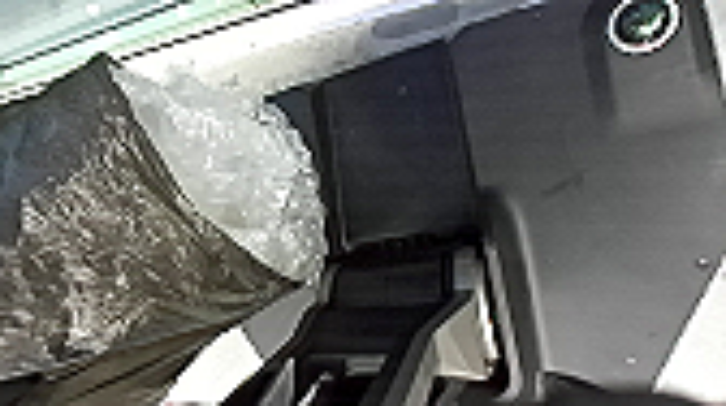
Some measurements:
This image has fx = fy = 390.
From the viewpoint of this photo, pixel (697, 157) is 34.8 cm away.
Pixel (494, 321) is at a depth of 37.9 cm.
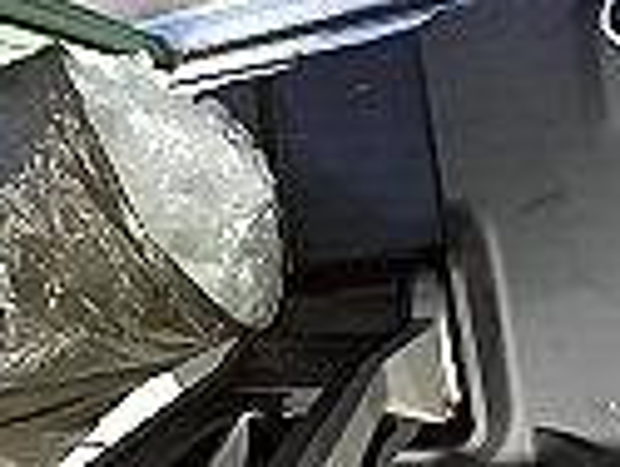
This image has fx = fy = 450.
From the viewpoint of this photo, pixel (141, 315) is 27.2 cm away.
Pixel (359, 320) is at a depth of 35.4 cm.
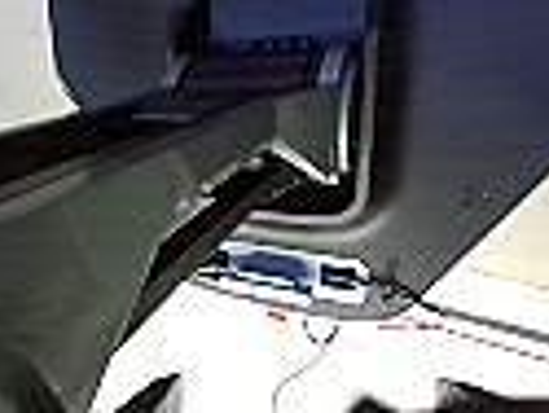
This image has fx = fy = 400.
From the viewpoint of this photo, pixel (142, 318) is 16.7 cm away.
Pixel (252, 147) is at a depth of 22.9 cm.
